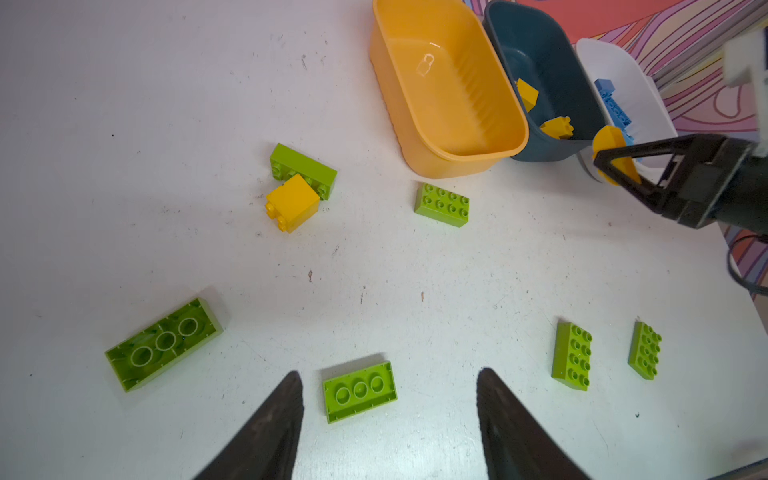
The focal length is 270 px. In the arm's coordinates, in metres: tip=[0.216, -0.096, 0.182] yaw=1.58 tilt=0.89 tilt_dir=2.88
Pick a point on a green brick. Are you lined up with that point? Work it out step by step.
Green brick: at (145, 355)
Going straight down, the gripper lands at: (324, 365)
Gap right in the image ≈ -0.134 m
Gap up in the image ≈ 0.010 m
Image right, in the arm's axes = (cos(yaw), sin(yaw)) = (cos(1.58), sin(1.58)) = (-0.009, 1.000)
Image up, in the arm's axes = (-sin(yaw), cos(yaw)) = (-1.000, -0.009)
Move = gap right · image right + gap up · image up = -0.134 · (-0.009, 1.000) + 0.010 · (-1.000, -0.009) = (-0.009, -0.134) m
New position = tip + move = (0.216, -0.096) + (-0.009, -0.134) = (0.207, -0.230) m
Length of the move = √((-0.009)² + (-0.134)²) = 0.134 m
Lined up (within 0.02 m)? 0.134 ≥ 0.02, so no
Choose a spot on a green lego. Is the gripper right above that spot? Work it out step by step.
Green lego: at (289, 162)
Going straight down, the gripper lands at: (324, 365)
Gap right in the image ≈ -0.051 m
Gap up in the image ≈ 0.175 m
Image right, in the arm's axes = (cos(yaw), sin(yaw)) = (cos(1.58), sin(1.58)) = (-0.009, 1.000)
Image up, in the arm's axes = (-sin(yaw), cos(yaw)) = (-1.000, -0.009)
Move = gap right · image right + gap up · image up = -0.051 · (-0.009, 1.000) + 0.175 · (-1.000, -0.009) = (-0.175, -0.053) m
New position = tip + move = (0.216, -0.096) + (-0.175, -0.053) = (0.041, -0.149) m
Length of the move = √((-0.175)² + (-0.053)²) = 0.183 m
Lined up (within 0.02 m)? 0.183 ≥ 0.02, so no
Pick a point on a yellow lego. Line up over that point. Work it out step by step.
Yellow lego: at (292, 205)
Going straight down, the gripper lands at: (324, 365)
Gap right in the image ≈ -0.044 m
Gap up in the image ≈ 0.131 m
Image right, in the arm's axes = (cos(yaw), sin(yaw)) = (cos(1.58), sin(1.58)) = (-0.009, 1.000)
Image up, in the arm's axes = (-sin(yaw), cos(yaw)) = (-1.000, -0.009)
Move = gap right · image right + gap up · image up = -0.044 · (-0.009, 1.000) + 0.131 · (-1.000, -0.009) = (-0.131, -0.045) m
New position = tip + move = (0.216, -0.096) + (-0.131, -0.045) = (0.085, -0.141) m
Length of the move = √((-0.131)² + (-0.045)²) = 0.139 m
Lined up before moving (within 0.02 m)? 0.139 ≥ 0.02, so no
